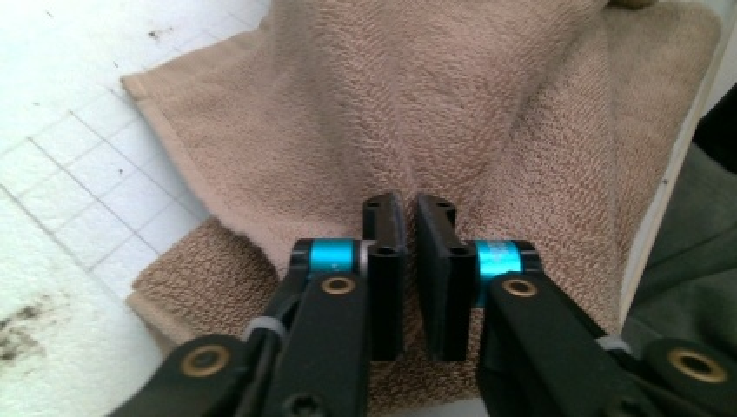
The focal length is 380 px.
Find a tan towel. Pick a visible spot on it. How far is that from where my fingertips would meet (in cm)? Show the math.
Where the fingertips would meet: pixel (403, 229), depth: about 11.2 cm
Tan towel: pixel (503, 106), depth: about 14.7 cm
Ahead = object depth - fingertip depth = 14.7 - 11.2 = 3.5 cm
Right of the fingertips: about 4.3 cm
Down from the fingertips: about -4.6 cm
Distance = sqrt(ahead^2 + right^2 + down^2) = sqrt(3.5^2 + 4.3^2 + (-4.6)^2) = 7.2 cm
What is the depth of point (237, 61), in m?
0.187
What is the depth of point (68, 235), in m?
0.143
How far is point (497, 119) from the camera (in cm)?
14.4
